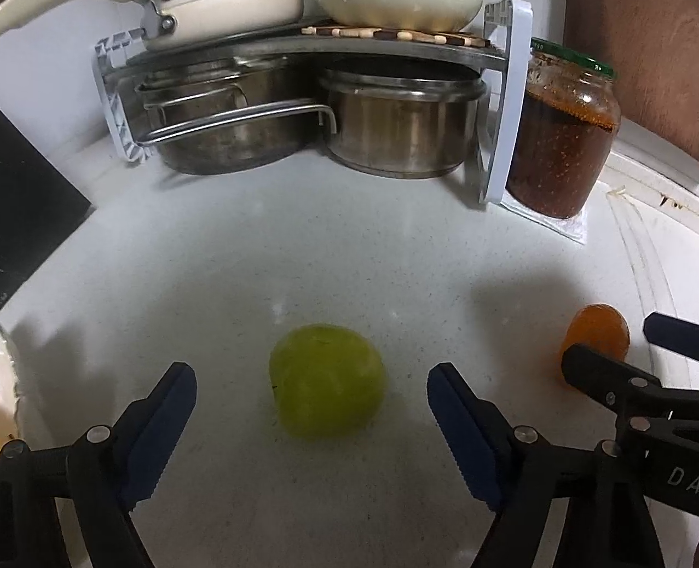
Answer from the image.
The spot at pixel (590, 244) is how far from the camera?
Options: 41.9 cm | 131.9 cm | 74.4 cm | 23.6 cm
23.6 cm
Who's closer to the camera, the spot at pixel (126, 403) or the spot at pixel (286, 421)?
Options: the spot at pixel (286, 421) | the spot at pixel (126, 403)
the spot at pixel (286, 421)
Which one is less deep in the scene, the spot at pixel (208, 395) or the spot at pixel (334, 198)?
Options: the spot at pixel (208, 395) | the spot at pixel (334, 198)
the spot at pixel (208, 395)
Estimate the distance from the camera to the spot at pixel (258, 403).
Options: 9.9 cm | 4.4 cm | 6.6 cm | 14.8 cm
14.8 cm
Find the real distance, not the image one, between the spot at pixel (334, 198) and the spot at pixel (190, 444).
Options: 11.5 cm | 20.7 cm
20.7 cm
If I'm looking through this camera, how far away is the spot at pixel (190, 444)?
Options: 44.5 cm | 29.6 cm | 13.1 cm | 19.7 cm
13.1 cm
